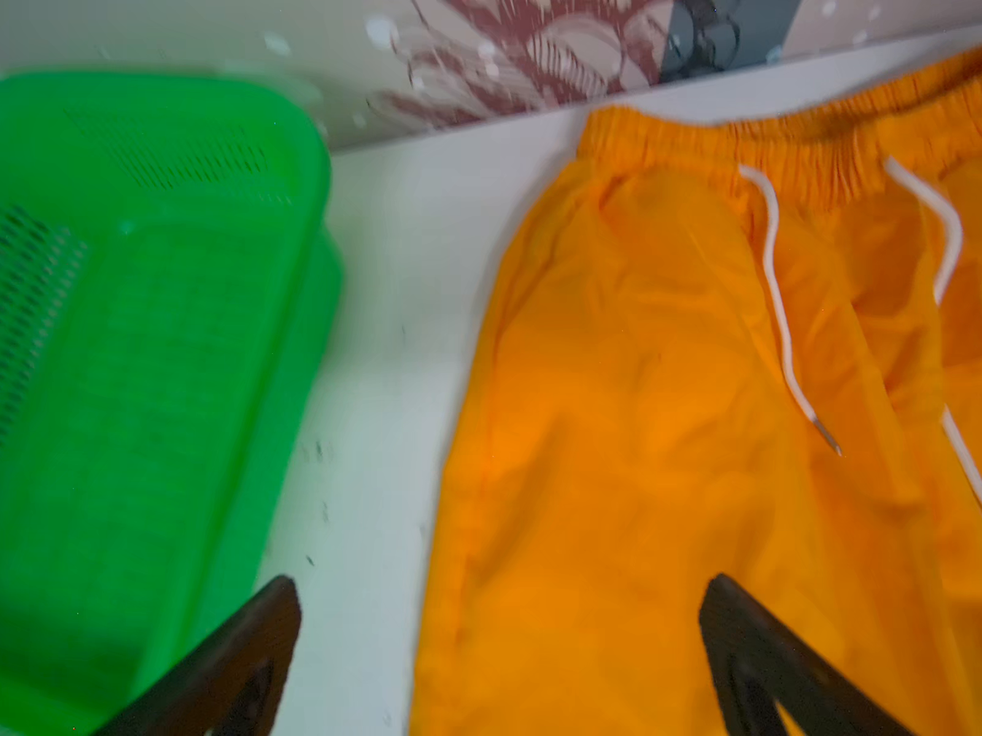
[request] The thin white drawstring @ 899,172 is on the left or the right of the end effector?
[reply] Right.
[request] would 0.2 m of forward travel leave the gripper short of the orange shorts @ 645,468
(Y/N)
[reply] N.
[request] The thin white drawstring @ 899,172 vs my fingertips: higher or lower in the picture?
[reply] Higher.
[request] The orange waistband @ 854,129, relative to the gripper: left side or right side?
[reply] Right.
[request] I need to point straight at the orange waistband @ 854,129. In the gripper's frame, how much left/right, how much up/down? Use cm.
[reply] Right: 22.1 cm, then up: 9.2 cm.
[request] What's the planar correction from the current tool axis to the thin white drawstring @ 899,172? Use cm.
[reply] Right: 23.6 cm, then up: 7.0 cm.
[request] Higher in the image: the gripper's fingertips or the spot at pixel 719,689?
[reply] The gripper's fingertips.
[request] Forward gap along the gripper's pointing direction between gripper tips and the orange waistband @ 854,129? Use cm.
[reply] About 22.0 cm.
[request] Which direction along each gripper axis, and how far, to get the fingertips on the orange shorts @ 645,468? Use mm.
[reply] Right: 84 mm, then down: 66 mm, then forward: 116 mm.
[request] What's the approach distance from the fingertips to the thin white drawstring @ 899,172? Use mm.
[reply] About 194 mm.
